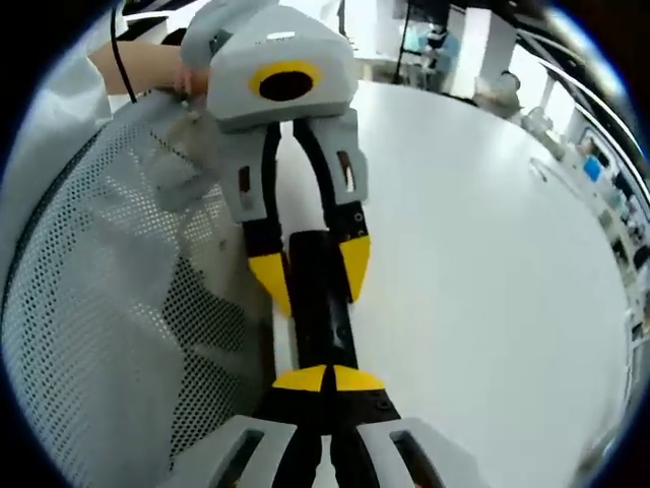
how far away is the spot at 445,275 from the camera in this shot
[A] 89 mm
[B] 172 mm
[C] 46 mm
[B]
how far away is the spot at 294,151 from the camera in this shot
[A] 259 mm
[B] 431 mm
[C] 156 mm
[A]
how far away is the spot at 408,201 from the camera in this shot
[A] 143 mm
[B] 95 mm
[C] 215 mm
[C]
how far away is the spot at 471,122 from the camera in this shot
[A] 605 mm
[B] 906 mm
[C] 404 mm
[C]
